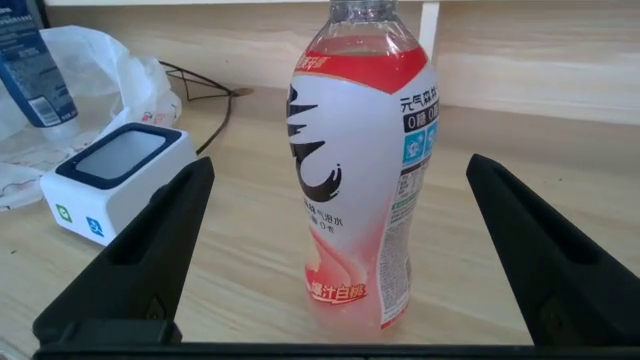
Q: What is the depth value of the bottle at pixel <361, 171>?
[a] 13 millimetres
[b] 126 millimetres
[c] 28 millimetres
[d] 59 millimetres
A: b
Q: If I drew a straight line from the bottle at pixel <361, 171> to pixel <521, 255>, how long would it be?
[a] 32 millimetres
[b] 58 millimetres
[c] 18 millimetres
A: b
Q: What's the camera's distance to pixel <17, 113>?
[a] 326 millimetres
[b] 158 millimetres
[c] 469 millimetres
[d] 227 millimetres
A: c
Q: In terms of depth, which comes first from the camera: pixel <549, 175> or pixel <443, 26>?
[a] pixel <443, 26>
[b] pixel <549, 175>
A: b
